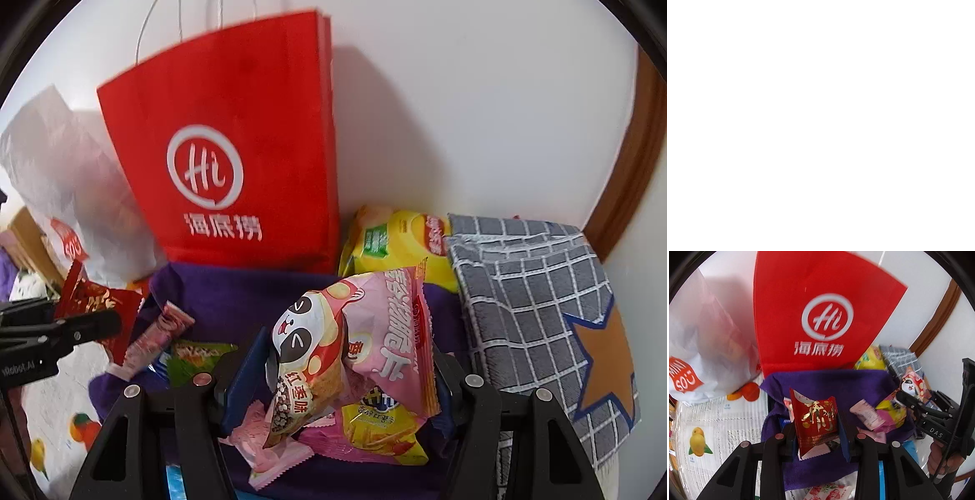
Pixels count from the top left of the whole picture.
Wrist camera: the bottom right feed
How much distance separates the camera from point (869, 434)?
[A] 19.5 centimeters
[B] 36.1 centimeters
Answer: [A] 19.5 centimeters
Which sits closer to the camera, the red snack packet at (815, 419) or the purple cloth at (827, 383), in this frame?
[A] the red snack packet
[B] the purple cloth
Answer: [A] the red snack packet
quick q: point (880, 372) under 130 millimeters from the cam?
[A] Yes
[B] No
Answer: [B] No
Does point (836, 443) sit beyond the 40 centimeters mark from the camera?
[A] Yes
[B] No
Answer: [B] No
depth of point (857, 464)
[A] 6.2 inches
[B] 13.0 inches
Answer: [A] 6.2 inches
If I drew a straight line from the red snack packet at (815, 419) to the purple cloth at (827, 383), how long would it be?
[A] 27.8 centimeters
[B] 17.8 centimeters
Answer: [B] 17.8 centimeters
